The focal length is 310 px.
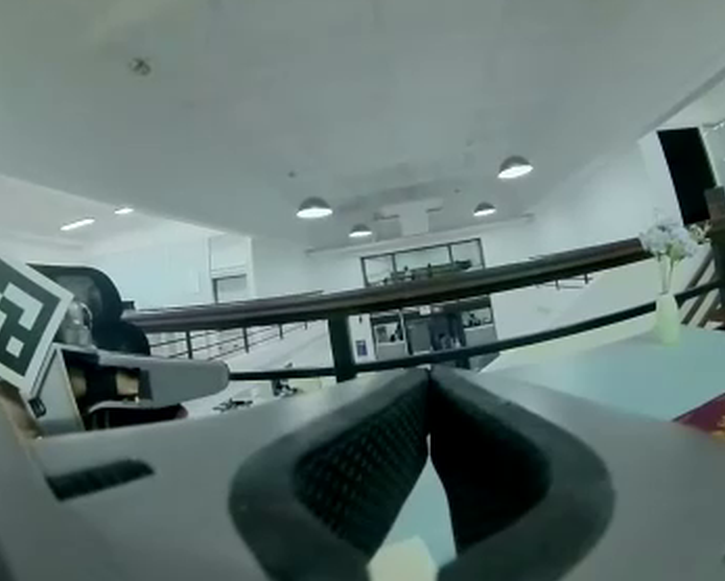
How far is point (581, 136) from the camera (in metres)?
3.08

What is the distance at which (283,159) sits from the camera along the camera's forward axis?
4.21m

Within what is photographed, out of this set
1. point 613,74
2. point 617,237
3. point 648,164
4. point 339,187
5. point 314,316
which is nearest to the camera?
point 314,316

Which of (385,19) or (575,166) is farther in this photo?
(575,166)

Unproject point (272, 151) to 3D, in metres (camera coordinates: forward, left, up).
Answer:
(3.992, 1.273, 1.810)

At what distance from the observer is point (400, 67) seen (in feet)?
9.00

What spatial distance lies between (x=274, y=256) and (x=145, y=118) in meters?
3.36

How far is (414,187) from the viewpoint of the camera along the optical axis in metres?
5.46

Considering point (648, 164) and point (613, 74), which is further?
point (648, 164)

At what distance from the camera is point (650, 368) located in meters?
0.49

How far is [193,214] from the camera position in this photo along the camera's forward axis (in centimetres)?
494.8

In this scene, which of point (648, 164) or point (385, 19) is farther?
point (648, 164)

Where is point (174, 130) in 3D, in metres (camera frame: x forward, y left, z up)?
(3.269, 2.318, 1.745)

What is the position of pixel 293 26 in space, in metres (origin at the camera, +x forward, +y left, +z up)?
(2.197, 0.732, 2.265)

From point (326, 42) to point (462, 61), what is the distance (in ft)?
4.76

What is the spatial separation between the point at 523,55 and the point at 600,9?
980 mm

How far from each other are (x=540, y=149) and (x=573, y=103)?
3.966ft

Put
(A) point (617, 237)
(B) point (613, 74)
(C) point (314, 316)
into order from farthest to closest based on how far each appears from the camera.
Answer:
(A) point (617, 237)
(B) point (613, 74)
(C) point (314, 316)

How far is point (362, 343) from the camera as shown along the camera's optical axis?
7.90 meters

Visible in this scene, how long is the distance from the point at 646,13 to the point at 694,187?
226.2 centimetres

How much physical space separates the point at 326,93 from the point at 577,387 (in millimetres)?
3553

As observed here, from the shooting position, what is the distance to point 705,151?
2.26 m

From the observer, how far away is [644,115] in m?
1.94
